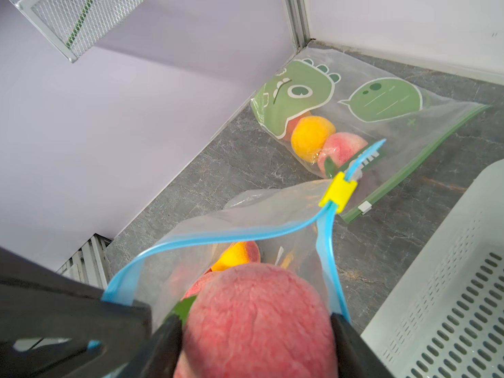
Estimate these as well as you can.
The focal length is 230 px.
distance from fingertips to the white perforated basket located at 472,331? Estimated at 0.284 metres.
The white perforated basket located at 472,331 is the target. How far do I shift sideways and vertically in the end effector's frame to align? Shift 0.230 metres right and 0.135 metres down.
